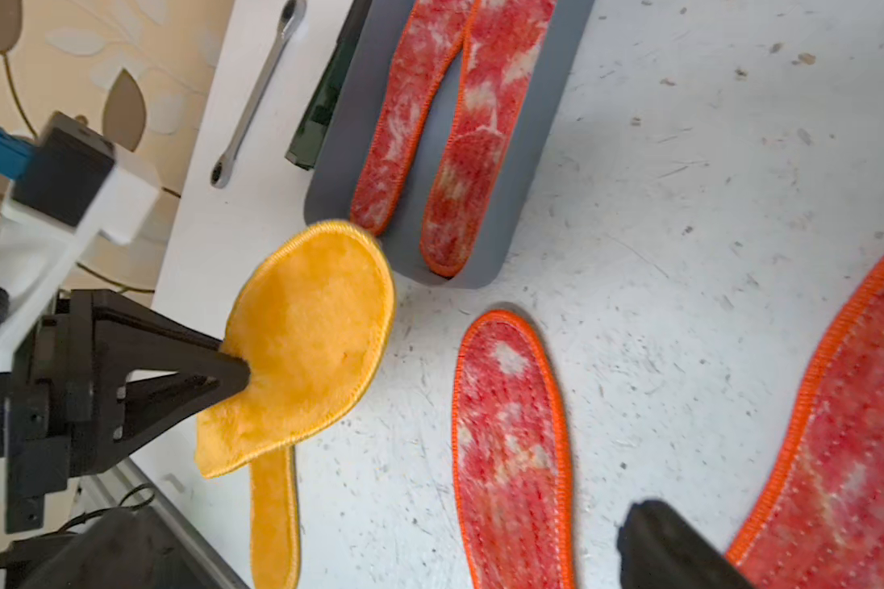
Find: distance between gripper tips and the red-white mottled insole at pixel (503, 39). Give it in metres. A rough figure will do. 0.33 metres
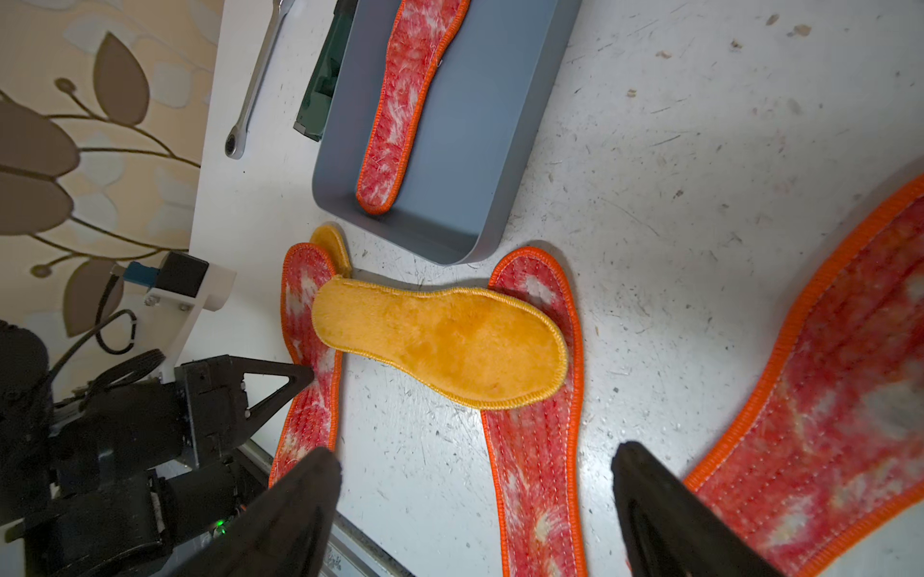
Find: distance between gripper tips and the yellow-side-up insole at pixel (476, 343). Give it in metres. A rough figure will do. 0.13 metres
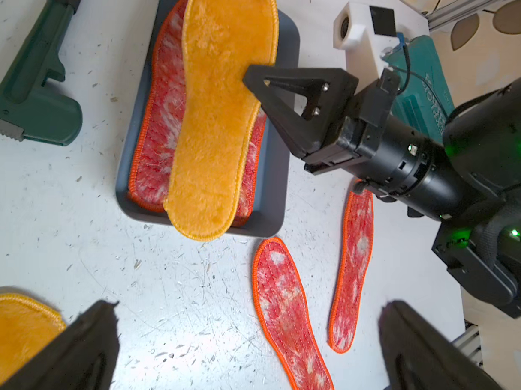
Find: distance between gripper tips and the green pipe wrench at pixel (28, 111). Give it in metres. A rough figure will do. 0.23 metres
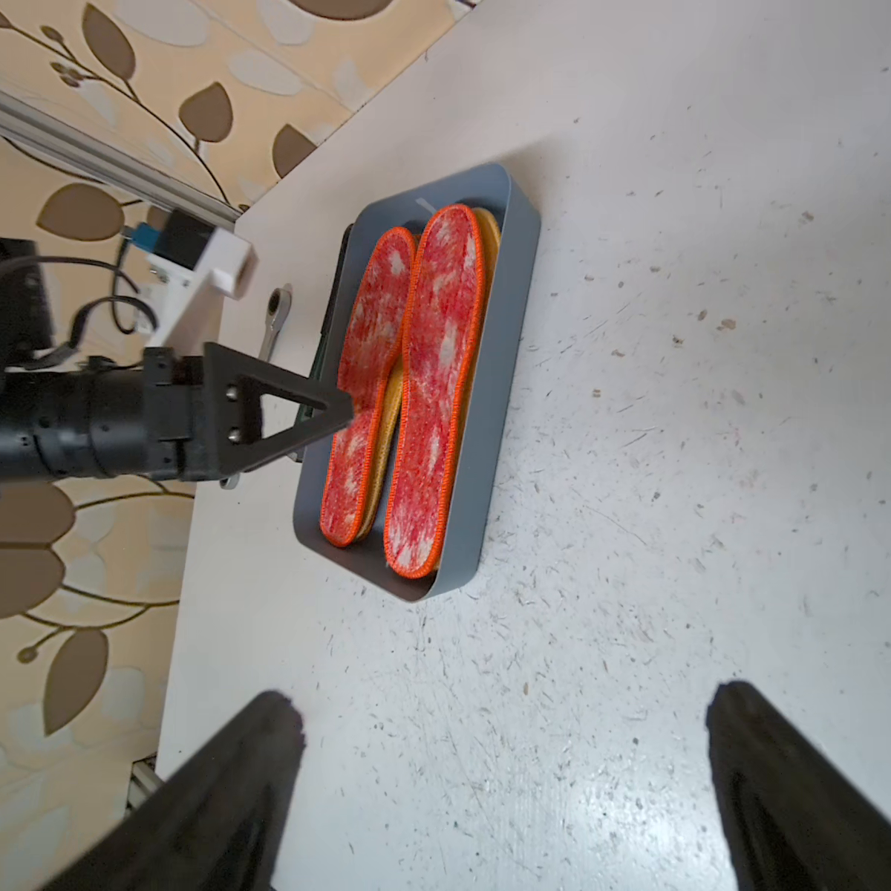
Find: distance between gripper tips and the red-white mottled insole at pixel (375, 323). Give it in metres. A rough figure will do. 0.34 metres
